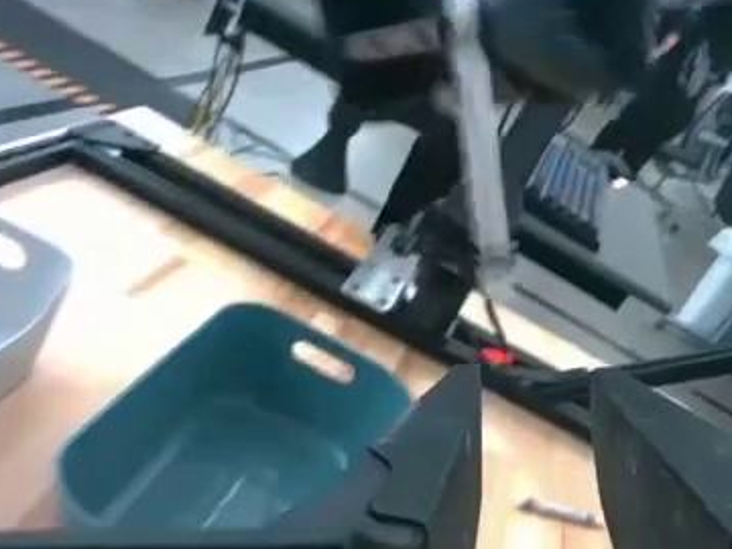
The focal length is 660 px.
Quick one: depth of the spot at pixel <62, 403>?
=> 0.445 metres
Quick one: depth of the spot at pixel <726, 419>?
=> 2.765 metres
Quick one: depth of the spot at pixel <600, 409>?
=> 0.092 metres
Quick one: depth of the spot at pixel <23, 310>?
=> 0.453 metres
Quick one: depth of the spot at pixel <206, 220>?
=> 0.665 metres
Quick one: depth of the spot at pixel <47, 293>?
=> 0.440 metres
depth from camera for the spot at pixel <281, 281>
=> 0.650 metres
